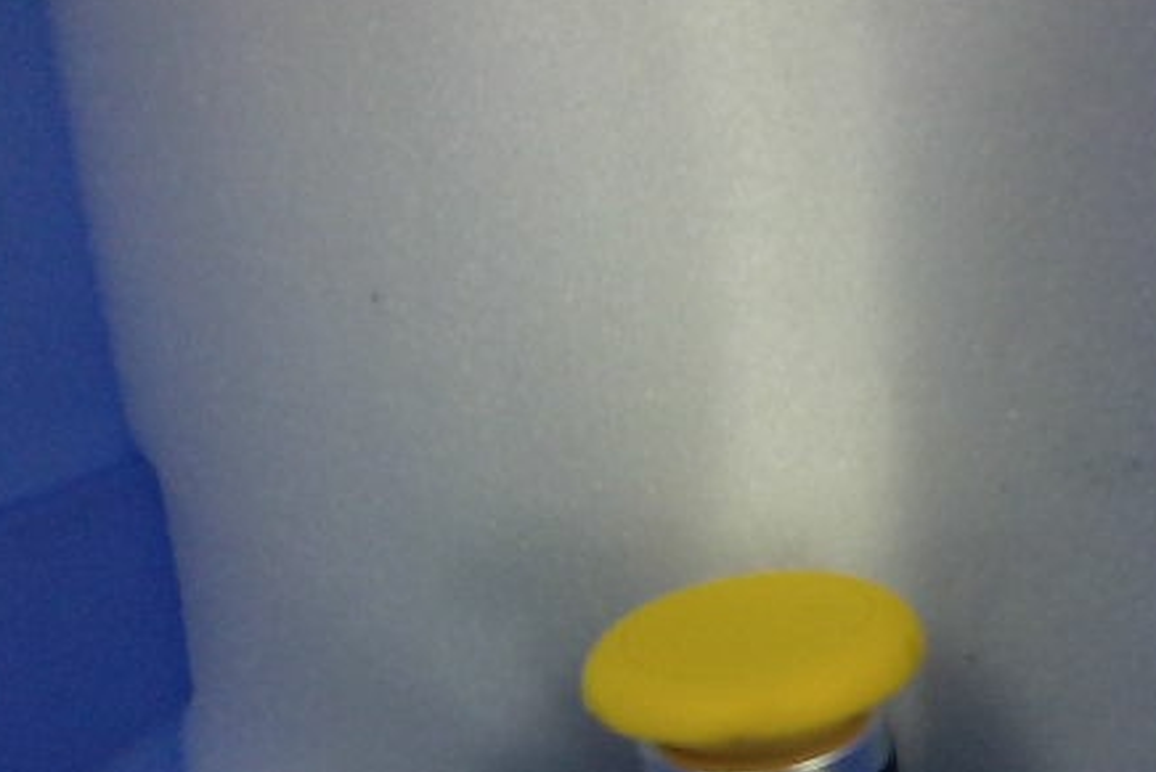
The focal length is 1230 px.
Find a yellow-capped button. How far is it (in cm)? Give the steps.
Pixel: (772, 656)
Opposite edges: (583, 692), (920, 633)
Span in the image = sqrt((920 - 583)^2 + (692 - 633)^2) = 342 px
Actual span ≈ 4.0 cm
Depth = focal length * actual span / span in the image = 1230 * 4.0 / 342 = 14.4 cm
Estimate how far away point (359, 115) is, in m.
0.150
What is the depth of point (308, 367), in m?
0.157
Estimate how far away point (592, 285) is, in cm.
15.3
